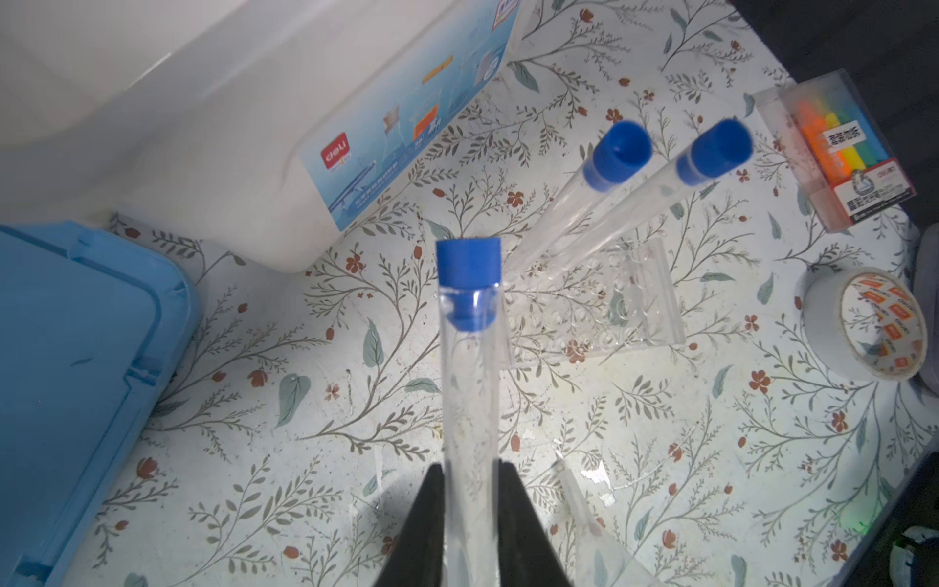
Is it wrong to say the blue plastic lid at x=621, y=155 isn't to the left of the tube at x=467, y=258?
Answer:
no
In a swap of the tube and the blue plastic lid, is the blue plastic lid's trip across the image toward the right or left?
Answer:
left
